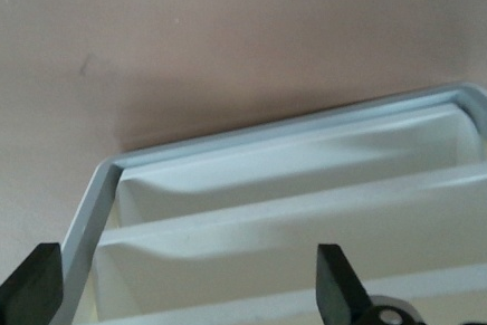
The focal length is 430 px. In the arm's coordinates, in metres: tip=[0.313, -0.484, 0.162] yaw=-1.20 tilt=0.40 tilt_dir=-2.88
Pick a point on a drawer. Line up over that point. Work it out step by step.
Drawer: pixel (213, 307)
Where the gripper would land: (212, 83)
Offset right in the picture ≈ 0.007 m
Offset up in the picture ≈ -0.048 m
Picture right, in the arm's axes = (cos(yaw), sin(yaw)) = (cos(-1.20), sin(-1.20)) = (0.362, -0.932)
Picture up, in the arm's axes = (-sin(yaw), cos(yaw)) = (0.932, 0.362)
Move = offset right × picture right + offset up × picture up = 0.007 × (0.362, -0.932) + (-0.048) × (0.932, 0.362) = (-0.042, -0.024) m
Target = tip + move = (0.313, -0.484) + (-0.042, -0.024) = (0.271, -0.508) m
Length of the move = √((-0.042)² + (-0.024)²) = 0.048 m
Already lined up (within 0.02 m)? 0.048 ≥ 0.02, so no
